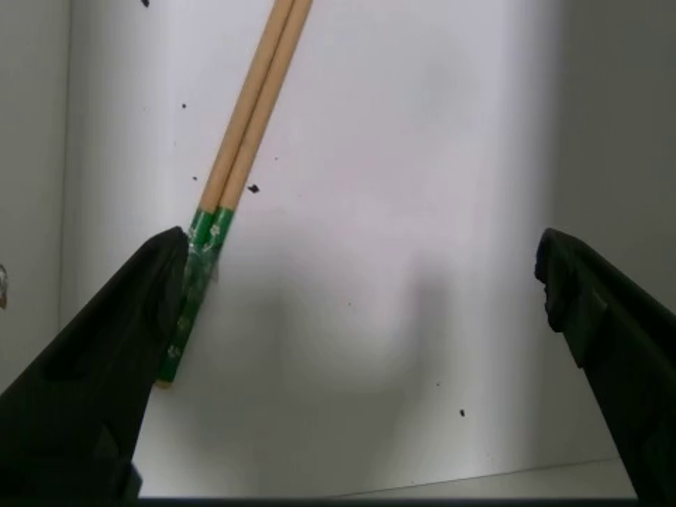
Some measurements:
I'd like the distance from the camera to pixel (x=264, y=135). 18.8 cm.
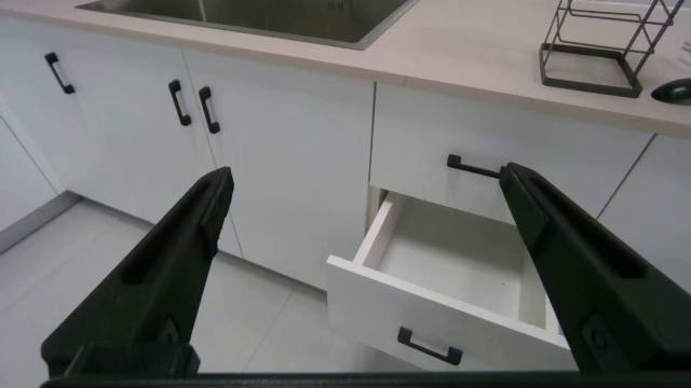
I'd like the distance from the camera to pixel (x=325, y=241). 83.7 cm.
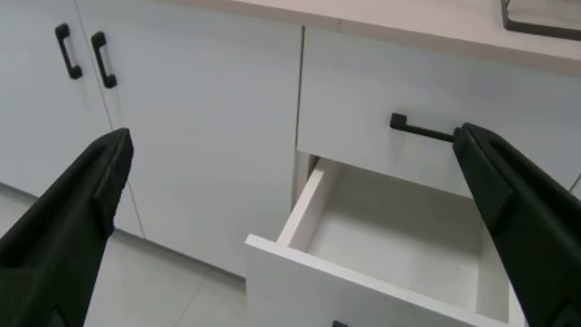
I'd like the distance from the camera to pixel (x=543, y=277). 9.5 cm.
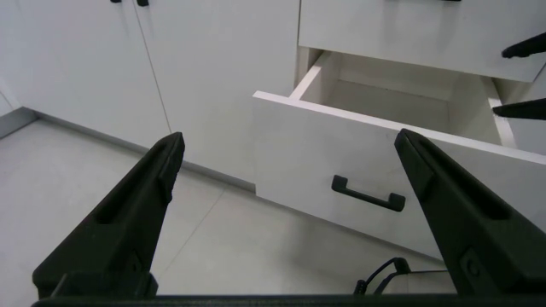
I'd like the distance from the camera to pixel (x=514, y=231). 7.6 cm.
